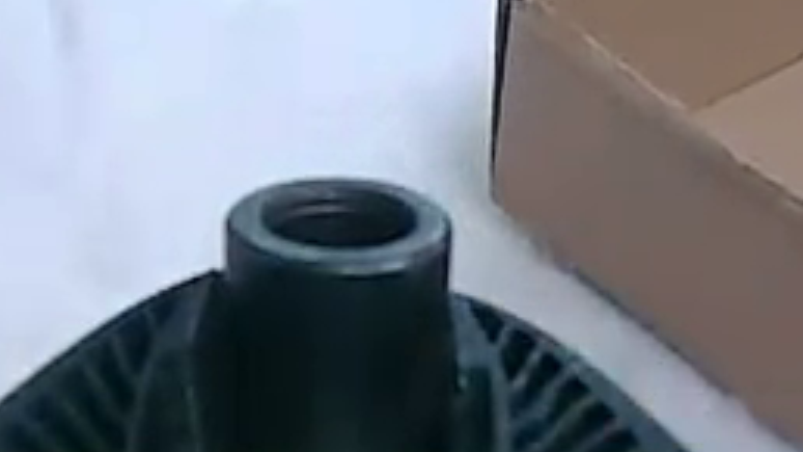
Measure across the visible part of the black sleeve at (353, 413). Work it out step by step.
True size ~ 2.2 cm
Edges: (200, 413), (455, 413)
Apparent size = 455 - 200 = 255 px
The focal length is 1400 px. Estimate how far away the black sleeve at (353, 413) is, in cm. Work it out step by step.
Depth = focal length * true size / apparent size = 1400 * 2.2 / 255 = 12.1 cm
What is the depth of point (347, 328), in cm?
11.6
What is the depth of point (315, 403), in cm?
11.8
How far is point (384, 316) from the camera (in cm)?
11.6
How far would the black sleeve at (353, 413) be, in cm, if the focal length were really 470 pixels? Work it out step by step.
Depth = focal length * true size / apparent size = 470 * 2.2 / 255 = 4.1 cm
